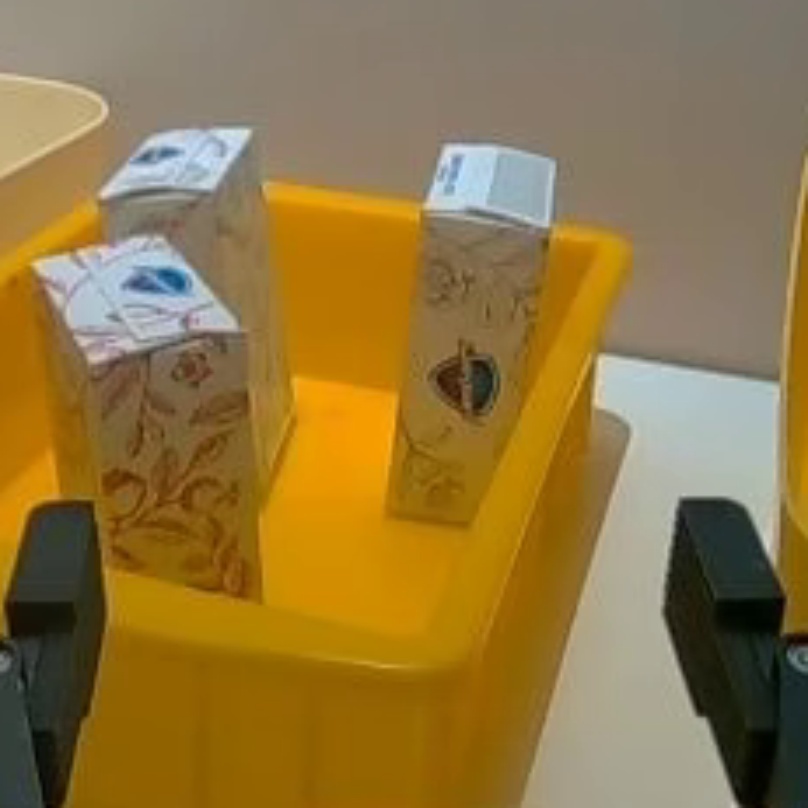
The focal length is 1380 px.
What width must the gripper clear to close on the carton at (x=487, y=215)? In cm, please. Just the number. 3.3
